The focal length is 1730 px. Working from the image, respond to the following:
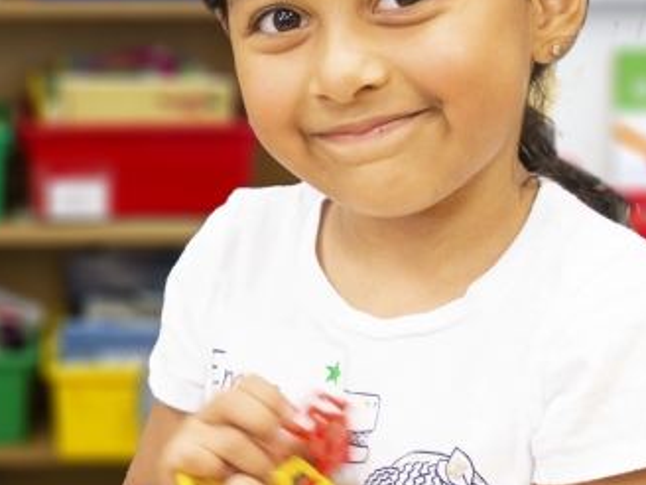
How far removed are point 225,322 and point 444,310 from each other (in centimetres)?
13

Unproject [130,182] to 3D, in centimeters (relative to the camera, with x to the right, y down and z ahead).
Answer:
(-31, -10, 282)

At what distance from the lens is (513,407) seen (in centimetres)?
90

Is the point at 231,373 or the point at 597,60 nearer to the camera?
the point at 231,373

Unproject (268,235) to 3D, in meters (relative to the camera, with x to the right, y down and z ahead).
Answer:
(-0.03, 0.00, 1.01)

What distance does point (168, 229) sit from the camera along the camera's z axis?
110 inches

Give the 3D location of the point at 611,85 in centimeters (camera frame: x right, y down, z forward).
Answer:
(52, -29, 325)

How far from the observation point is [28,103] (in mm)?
3002

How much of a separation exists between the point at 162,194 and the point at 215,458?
2015 millimetres

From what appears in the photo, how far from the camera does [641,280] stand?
90 centimetres

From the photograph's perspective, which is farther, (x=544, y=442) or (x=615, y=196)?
(x=615, y=196)

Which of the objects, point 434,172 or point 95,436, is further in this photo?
point 95,436

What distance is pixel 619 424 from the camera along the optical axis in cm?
87

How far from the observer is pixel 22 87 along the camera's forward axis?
3036mm

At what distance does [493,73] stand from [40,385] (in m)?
2.30

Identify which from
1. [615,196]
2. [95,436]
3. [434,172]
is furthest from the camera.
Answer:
[95,436]

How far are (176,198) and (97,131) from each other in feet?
0.58

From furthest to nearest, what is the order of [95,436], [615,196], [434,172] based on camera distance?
[95,436] → [615,196] → [434,172]

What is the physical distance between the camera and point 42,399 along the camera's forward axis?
3.04 m

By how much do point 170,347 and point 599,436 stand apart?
0.26 m

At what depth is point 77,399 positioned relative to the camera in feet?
9.16

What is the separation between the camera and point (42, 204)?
282 centimetres

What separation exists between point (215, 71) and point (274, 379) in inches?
83.5
